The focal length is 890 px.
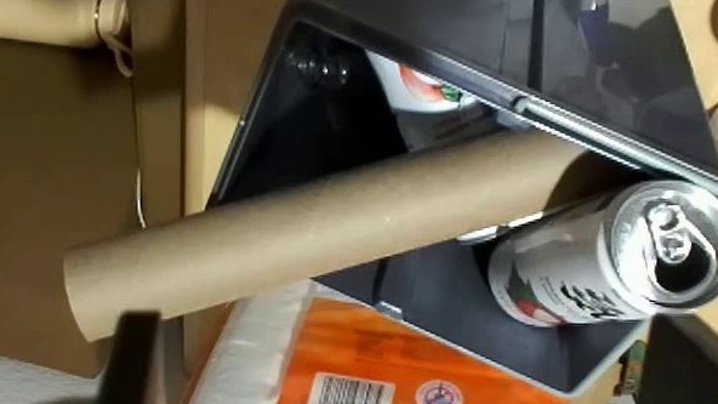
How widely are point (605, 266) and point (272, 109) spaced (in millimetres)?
178

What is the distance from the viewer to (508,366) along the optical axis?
49.0cm

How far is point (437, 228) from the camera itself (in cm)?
43.5

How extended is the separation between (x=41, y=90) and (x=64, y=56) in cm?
6.9

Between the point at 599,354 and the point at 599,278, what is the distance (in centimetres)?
8.9

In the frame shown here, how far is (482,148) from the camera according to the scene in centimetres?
43.7

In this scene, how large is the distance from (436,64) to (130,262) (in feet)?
0.57

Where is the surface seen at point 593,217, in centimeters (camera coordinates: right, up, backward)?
(10.3, -0.8, -41.7)

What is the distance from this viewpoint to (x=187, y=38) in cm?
83.2

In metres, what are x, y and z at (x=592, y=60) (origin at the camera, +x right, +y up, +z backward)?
(0.118, 0.073, -0.486)

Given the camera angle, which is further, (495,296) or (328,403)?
(328,403)

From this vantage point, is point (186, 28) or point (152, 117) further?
point (152, 117)

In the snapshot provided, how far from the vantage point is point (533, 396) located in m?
0.71

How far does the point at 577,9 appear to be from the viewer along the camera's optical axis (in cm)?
54.7

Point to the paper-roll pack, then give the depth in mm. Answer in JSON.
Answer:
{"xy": [408, 398], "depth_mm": 698}

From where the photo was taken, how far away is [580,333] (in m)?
0.50

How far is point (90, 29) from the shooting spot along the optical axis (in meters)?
1.14
